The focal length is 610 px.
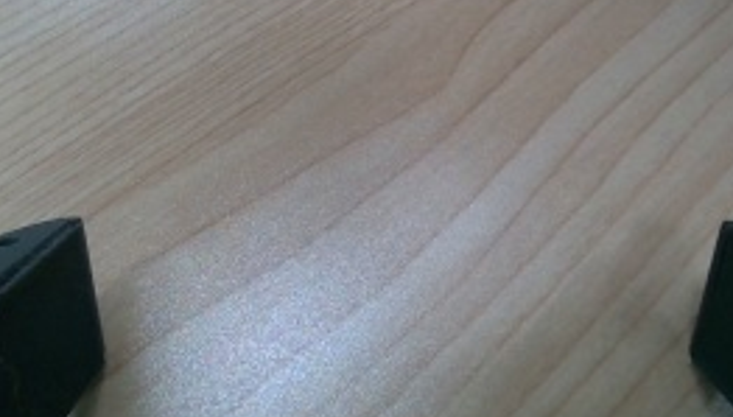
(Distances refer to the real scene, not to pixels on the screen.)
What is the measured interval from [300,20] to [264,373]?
7.3 cm

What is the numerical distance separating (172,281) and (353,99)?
0.049 metres

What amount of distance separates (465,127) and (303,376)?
0.185 ft

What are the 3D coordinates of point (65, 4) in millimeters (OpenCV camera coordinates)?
(-63, -43, 130)

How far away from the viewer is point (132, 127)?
0.382ft

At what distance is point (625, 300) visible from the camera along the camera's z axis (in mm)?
104

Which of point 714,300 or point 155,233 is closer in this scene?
point 714,300

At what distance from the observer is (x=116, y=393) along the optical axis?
0.310 ft

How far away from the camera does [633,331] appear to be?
102mm

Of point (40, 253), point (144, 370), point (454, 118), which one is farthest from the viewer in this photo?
point (454, 118)

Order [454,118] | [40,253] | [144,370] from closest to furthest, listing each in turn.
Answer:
1. [40,253]
2. [144,370]
3. [454,118]

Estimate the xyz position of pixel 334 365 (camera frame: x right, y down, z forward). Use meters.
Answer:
(-0.005, 0.026, 0.098)

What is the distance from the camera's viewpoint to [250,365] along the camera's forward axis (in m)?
0.097

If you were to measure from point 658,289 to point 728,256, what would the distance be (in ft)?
0.081

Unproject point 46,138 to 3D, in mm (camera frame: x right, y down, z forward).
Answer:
(-61, -13, 115)

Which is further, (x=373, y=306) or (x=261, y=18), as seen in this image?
(x=261, y=18)

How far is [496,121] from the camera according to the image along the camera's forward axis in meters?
0.120

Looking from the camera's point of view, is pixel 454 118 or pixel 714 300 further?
pixel 454 118

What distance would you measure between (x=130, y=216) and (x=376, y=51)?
0.058 metres

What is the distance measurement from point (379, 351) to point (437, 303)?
1.3 cm

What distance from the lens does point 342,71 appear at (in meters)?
0.124

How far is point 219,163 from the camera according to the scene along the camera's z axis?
0.114m

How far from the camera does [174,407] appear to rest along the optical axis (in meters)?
0.094
